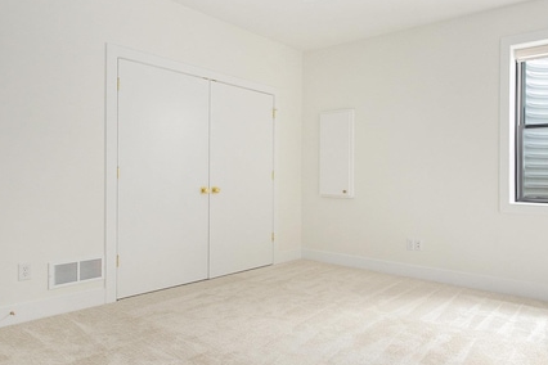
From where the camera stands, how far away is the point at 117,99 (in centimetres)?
362

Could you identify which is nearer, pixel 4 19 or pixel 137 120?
pixel 4 19

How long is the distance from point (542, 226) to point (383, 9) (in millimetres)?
2526

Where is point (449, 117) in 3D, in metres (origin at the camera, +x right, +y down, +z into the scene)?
(1.81, -0.67, 3.83)

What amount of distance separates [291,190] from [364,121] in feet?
4.34

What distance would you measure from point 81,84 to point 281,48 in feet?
7.95

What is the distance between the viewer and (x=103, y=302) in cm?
356

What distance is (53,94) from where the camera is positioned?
3.29 metres

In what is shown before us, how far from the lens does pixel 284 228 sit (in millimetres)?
5066

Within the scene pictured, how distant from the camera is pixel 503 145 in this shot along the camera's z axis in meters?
3.45

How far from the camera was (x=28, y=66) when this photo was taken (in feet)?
10.4

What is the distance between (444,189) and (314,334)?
7.05 feet

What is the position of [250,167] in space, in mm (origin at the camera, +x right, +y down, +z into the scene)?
(-251, -174, 4662)

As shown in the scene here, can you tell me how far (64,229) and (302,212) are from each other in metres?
2.77

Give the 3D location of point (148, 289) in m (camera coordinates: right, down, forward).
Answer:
(-1.12, 0.99, 3.84)

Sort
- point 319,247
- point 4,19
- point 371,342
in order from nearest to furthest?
point 371,342, point 4,19, point 319,247

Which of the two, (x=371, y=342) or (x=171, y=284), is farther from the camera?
(x=171, y=284)

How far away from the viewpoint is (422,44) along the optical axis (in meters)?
4.03

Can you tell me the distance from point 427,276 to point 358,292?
923 millimetres

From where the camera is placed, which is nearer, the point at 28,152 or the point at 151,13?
the point at 28,152

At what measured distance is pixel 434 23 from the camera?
394cm

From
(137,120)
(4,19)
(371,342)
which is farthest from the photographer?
(137,120)

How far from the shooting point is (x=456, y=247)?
12.5 ft
